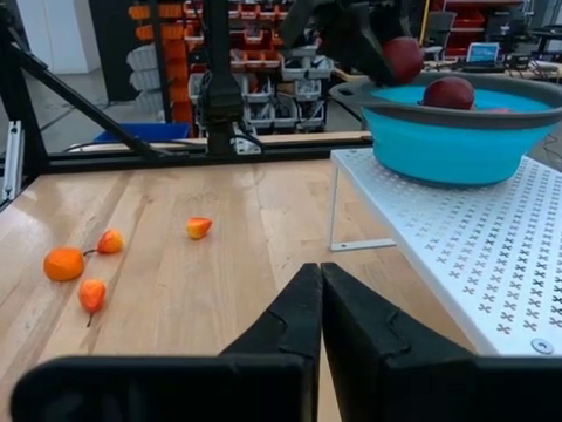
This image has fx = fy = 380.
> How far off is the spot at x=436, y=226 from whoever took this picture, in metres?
around 0.298 m
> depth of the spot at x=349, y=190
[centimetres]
around 68.1 cm
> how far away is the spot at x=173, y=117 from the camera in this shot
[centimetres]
around 285.4 cm
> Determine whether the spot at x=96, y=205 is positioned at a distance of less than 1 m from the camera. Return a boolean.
true
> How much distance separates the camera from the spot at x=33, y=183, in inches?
around 28.1 in
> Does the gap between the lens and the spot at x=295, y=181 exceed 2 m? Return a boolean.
false
